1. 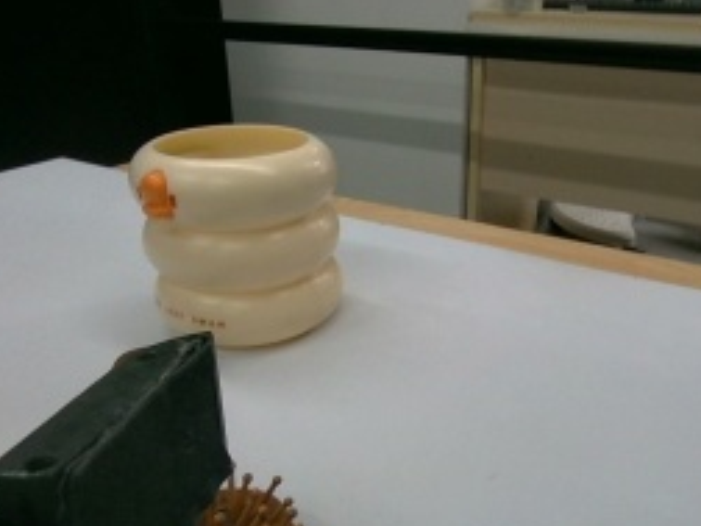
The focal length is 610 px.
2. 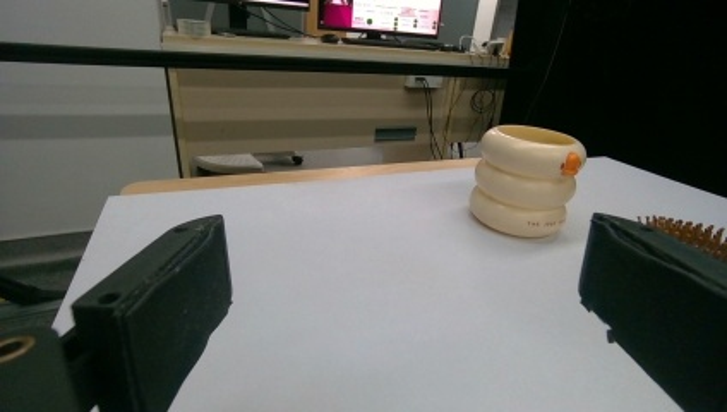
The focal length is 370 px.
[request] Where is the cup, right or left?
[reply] right
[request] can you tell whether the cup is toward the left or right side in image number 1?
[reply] left
